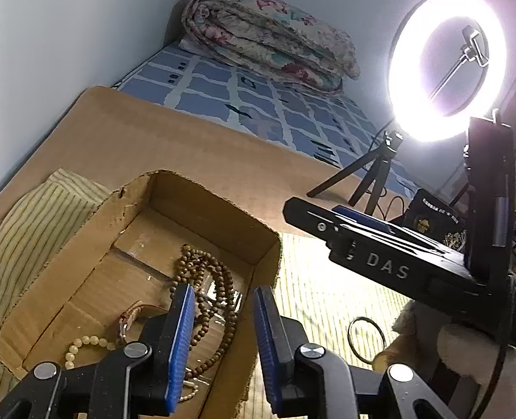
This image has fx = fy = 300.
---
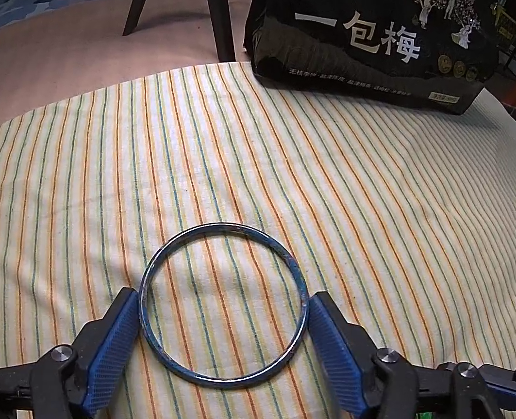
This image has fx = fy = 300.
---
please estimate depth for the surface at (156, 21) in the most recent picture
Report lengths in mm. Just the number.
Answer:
267
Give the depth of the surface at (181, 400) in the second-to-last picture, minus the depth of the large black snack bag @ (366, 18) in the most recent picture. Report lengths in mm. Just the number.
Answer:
38
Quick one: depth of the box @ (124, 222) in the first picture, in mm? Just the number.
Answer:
301
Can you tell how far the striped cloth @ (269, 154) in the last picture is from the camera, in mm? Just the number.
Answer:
168
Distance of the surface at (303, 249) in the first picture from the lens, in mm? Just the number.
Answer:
435
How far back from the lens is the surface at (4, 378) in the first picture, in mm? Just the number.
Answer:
147
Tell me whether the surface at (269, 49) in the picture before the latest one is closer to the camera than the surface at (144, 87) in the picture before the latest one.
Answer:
No.
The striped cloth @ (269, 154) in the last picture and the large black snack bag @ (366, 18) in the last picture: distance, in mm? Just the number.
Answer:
129
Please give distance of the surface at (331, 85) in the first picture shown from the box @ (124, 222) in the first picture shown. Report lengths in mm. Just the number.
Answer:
1115
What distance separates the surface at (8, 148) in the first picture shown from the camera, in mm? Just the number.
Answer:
277
